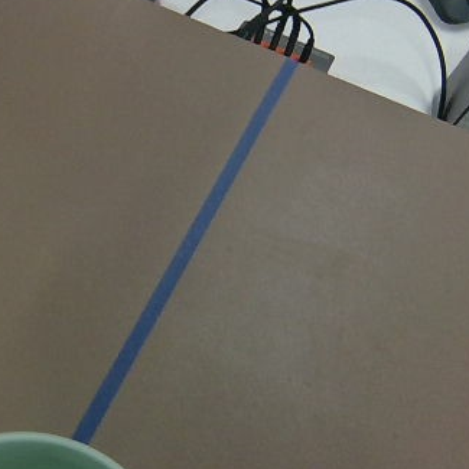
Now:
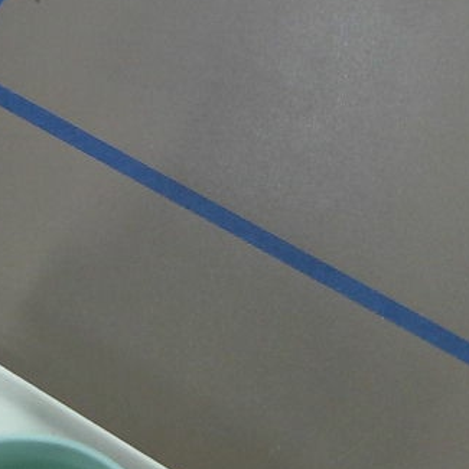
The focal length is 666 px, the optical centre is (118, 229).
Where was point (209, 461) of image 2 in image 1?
out of view
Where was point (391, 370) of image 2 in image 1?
out of view
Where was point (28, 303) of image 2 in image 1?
out of view
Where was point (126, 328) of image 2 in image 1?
out of view
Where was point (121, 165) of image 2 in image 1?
out of view
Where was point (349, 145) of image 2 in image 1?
out of view
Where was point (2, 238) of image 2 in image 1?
out of view
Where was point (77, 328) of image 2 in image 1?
out of view
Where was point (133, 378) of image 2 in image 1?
out of view
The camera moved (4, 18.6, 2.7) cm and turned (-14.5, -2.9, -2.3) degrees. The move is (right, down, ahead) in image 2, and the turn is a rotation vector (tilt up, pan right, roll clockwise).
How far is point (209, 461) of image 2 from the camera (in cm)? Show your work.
In image 1: out of view, so can't triangulate
Depth by eye ≈ 29.6 cm
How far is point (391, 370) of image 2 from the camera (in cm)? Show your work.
In image 1: out of view, so can't triangulate
Depth by eye ≈ 30.7 cm
